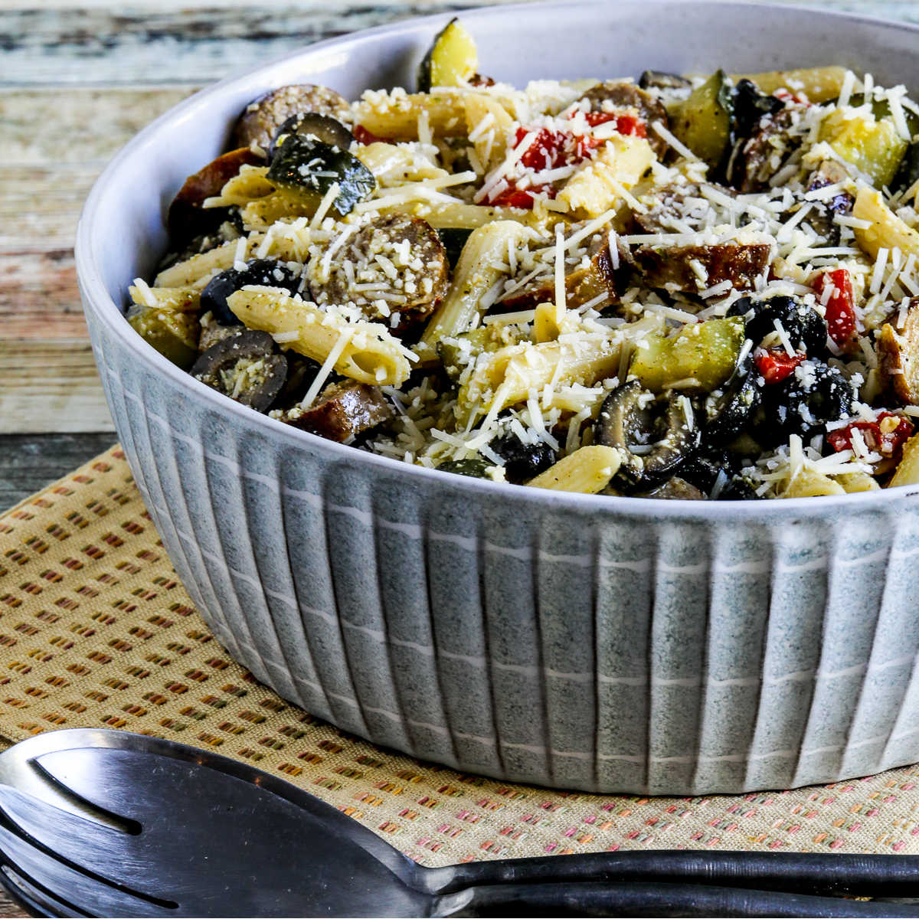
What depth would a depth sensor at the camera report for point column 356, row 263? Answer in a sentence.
From where the picture was taken, point column 356, row 263 is about 0.439 m away.
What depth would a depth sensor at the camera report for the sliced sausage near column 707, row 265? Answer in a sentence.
From where the picture was taken, the sliced sausage near column 707, row 265 is about 0.427 m away.
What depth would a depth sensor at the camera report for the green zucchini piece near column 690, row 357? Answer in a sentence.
From where the picture was taken, the green zucchini piece near column 690, row 357 is about 0.412 m away.
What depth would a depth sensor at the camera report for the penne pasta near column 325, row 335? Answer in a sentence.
From where the picture was taken, the penne pasta near column 325, row 335 is about 0.423 m away.
